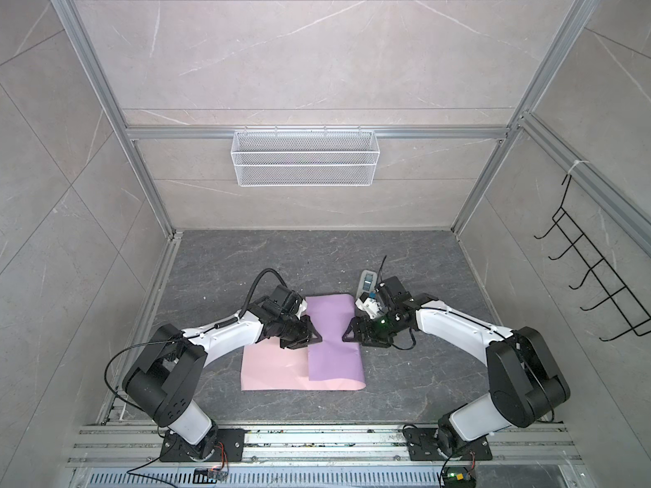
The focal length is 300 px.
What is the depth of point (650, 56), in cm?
59.0
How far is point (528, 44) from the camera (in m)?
0.77
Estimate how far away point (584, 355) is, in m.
0.73
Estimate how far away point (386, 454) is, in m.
0.74
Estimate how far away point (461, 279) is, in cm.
108.4
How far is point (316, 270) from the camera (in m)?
1.10
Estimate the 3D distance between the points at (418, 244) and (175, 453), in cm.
104.0
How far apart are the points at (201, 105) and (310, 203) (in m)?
0.49
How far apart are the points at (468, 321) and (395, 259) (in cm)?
59.8
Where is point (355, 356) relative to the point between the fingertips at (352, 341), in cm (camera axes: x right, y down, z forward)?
0.1, 3.2, -3.7
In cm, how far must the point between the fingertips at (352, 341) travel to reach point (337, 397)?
15.8
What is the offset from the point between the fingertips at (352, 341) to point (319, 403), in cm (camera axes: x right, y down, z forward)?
-9.9, 15.5, -4.7
